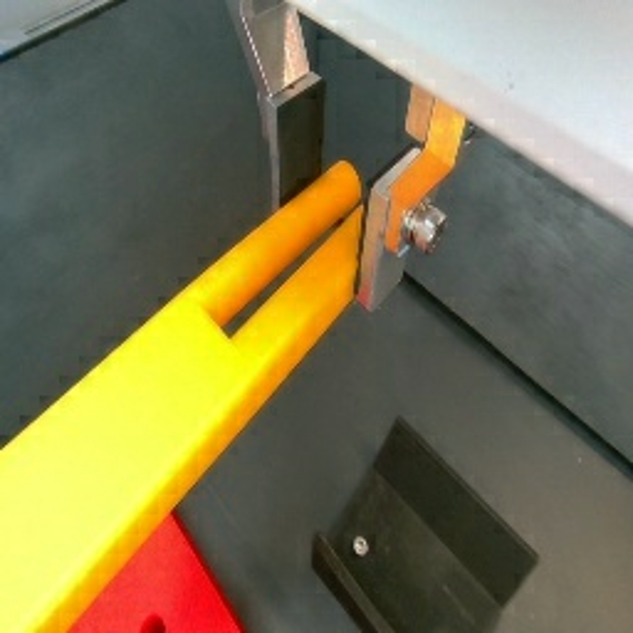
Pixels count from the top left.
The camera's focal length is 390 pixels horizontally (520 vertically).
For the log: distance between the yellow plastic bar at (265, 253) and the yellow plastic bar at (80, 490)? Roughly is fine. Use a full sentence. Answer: Between the yellow plastic bar at (265, 253) and the yellow plastic bar at (80, 490), the distance is 0.07 m.
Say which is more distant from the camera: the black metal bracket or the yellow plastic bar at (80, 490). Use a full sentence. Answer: Comparing how far the black metal bracket and the yellow plastic bar at (80, 490) are from the camera, the farther is the black metal bracket.
